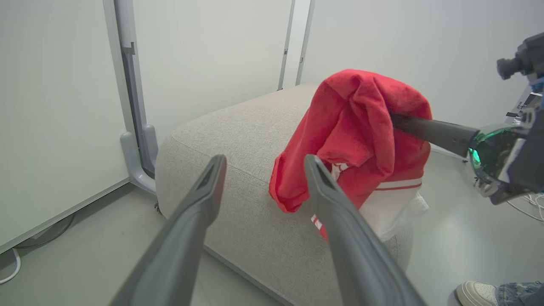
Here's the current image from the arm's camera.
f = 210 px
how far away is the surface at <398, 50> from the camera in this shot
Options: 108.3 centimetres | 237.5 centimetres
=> 108.3 centimetres
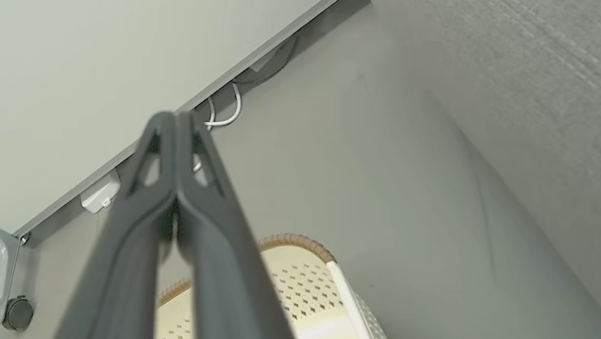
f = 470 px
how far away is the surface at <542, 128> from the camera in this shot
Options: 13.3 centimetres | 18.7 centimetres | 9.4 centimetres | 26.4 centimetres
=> 26.4 centimetres
